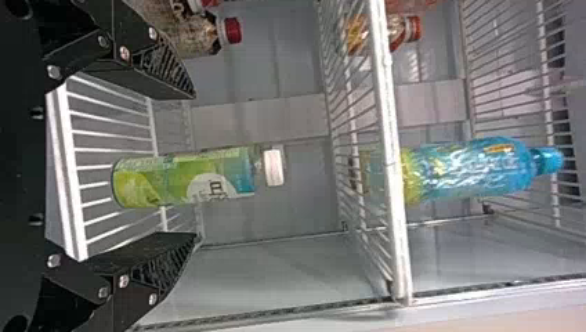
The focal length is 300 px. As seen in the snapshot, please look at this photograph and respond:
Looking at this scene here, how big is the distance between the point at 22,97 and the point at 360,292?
334mm

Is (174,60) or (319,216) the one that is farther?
(319,216)

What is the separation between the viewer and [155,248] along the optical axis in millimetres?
148

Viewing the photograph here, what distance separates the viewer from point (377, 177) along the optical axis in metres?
0.335

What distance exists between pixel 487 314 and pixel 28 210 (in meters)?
0.329

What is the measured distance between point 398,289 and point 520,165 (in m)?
0.186

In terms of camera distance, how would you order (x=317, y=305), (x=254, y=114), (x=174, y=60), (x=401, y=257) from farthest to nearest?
(x=254, y=114) > (x=317, y=305) > (x=401, y=257) > (x=174, y=60)

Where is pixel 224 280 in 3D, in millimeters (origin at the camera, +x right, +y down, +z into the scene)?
(-102, 161, 417)

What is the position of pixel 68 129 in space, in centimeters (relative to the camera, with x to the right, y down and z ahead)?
(-19.7, -3.0, 25.6)

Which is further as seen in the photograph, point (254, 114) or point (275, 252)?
point (254, 114)

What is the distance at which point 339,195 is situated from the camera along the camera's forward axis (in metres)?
0.594

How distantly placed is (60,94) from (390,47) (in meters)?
0.422

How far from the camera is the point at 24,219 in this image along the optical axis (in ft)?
0.248

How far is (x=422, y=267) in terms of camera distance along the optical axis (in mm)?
378

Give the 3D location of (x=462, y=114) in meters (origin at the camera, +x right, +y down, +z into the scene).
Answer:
(0.328, -0.101, 0.596)

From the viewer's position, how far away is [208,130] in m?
0.588

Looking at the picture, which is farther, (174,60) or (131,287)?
(174,60)

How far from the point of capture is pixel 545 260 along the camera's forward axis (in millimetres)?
358

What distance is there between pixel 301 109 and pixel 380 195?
313 mm

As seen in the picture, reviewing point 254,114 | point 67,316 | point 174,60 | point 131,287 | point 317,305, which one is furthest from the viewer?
point 254,114

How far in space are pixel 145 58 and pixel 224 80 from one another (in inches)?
18.90

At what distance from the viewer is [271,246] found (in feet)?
1.781

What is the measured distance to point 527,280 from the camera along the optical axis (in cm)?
31.1
